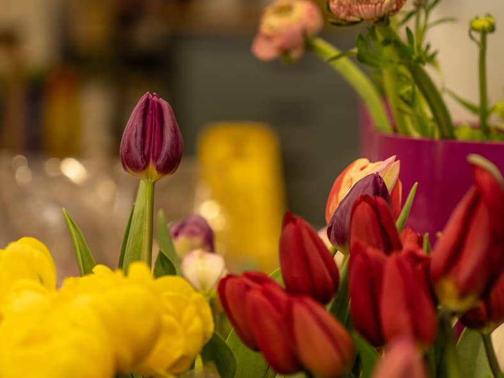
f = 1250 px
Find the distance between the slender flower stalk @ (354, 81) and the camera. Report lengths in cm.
107.7 cm.

